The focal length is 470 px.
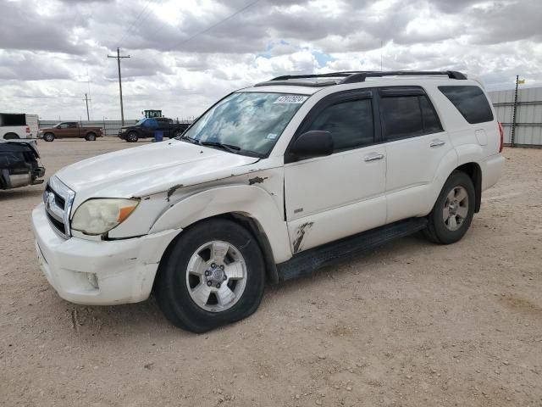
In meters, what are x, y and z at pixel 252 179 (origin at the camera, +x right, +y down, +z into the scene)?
(-0.13, -0.18, 3.42)

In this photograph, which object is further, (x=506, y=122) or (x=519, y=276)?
(x=506, y=122)

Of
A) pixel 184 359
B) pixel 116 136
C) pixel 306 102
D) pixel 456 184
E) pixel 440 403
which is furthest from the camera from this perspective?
pixel 116 136

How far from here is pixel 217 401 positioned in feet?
8.62

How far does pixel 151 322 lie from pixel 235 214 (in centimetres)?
105

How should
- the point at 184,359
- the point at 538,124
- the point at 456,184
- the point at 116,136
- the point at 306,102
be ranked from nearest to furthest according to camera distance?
1. the point at 184,359
2. the point at 306,102
3. the point at 456,184
4. the point at 538,124
5. the point at 116,136

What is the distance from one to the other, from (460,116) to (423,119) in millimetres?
590

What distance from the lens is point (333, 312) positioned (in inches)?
143

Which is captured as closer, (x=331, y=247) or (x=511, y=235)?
(x=331, y=247)

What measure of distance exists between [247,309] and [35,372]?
4.75 feet

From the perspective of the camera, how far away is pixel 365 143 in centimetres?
416

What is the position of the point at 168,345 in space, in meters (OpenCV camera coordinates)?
(-0.71, 0.98, 3.22)

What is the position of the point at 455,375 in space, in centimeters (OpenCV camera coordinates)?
(109, 102, 277)

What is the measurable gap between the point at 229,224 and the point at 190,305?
63 cm

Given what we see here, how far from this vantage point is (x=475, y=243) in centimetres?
521

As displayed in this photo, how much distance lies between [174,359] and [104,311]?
3.26 feet

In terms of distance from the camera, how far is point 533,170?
11133 mm

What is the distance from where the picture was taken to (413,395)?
261 cm

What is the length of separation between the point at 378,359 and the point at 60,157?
61.6 ft

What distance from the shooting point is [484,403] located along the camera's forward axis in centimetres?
253

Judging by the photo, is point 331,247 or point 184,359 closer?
point 184,359

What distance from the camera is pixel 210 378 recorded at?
283 centimetres

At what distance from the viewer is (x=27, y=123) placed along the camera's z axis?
91.5 feet
